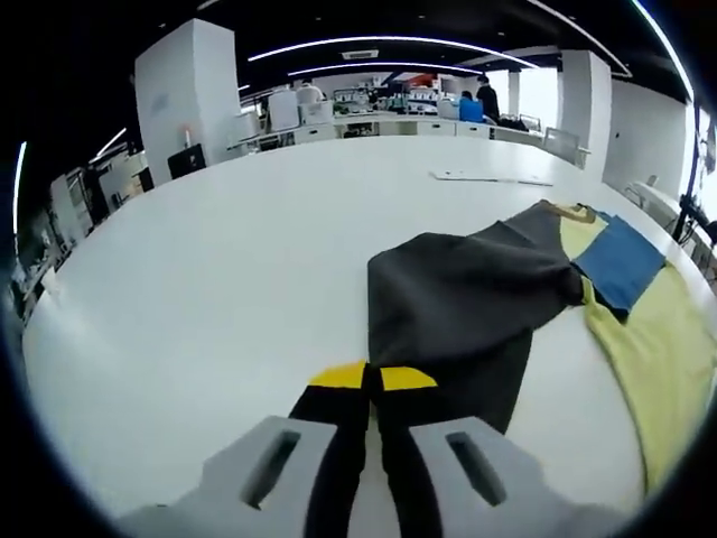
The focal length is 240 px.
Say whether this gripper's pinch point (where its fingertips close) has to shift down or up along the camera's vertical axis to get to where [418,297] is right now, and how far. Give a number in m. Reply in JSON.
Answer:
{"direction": "up", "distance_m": 0.028}

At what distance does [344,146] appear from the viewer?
71.5 centimetres

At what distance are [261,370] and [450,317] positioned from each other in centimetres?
13.1

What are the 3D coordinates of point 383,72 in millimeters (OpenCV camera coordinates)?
(408, -5335, 4969)

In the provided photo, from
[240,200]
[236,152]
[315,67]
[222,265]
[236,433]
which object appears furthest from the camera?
[315,67]

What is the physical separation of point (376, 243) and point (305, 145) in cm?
79.9

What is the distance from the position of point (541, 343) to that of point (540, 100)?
19.865 ft

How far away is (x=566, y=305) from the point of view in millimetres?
151

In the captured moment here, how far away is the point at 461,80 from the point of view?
4.74m

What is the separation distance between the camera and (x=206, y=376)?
12.9 cm

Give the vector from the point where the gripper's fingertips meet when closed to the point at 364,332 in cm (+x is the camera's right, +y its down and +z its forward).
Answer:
(0.0, -0.4, 3.6)

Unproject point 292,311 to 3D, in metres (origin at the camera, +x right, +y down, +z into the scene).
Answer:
(-0.060, 0.037, 0.179)

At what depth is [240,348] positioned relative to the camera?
15.0 centimetres

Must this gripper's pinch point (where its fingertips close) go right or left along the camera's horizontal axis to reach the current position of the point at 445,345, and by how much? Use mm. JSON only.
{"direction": "right", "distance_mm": 47}

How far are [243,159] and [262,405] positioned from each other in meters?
0.99

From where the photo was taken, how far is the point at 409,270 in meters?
0.18

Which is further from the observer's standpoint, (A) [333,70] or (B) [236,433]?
(A) [333,70]

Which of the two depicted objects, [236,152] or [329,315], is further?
[236,152]

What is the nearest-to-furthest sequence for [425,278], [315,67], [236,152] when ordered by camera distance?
[425,278] → [236,152] → [315,67]

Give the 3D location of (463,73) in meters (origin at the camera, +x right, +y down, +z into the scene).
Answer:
(2.701, -5.476, 4.722)

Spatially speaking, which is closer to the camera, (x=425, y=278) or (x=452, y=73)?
(x=425, y=278)

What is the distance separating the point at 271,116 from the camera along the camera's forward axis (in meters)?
1.79

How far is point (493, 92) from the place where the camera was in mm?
3243

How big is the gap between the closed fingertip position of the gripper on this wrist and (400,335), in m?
0.03

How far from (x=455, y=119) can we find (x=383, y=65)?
4.56 meters

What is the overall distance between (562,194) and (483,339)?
0.46 meters

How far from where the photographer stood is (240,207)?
372 millimetres
